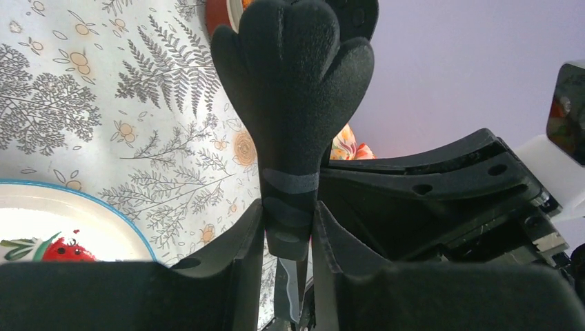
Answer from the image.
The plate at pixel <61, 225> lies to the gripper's left.
